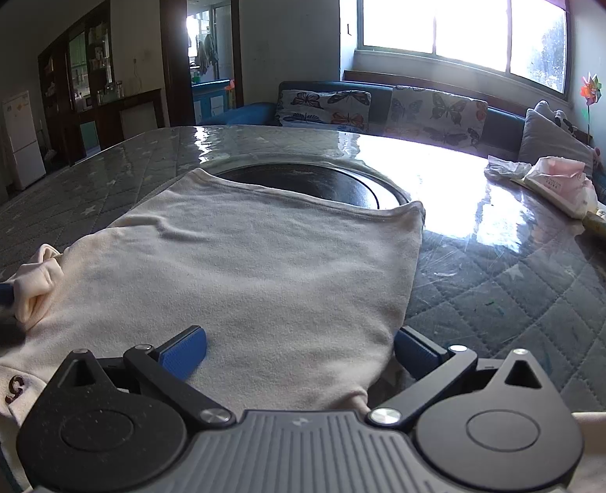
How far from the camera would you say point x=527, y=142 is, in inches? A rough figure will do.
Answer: Roughly 51 inches
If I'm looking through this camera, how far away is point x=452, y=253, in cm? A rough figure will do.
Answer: Roughly 22 centimeters
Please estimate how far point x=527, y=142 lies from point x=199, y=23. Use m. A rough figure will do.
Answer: Roughly 4.17 meters
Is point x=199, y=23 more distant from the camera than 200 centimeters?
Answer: Yes
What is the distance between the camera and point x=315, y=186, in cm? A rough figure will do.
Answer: Roughly 34 centimeters
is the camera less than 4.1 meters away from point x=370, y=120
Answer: Yes
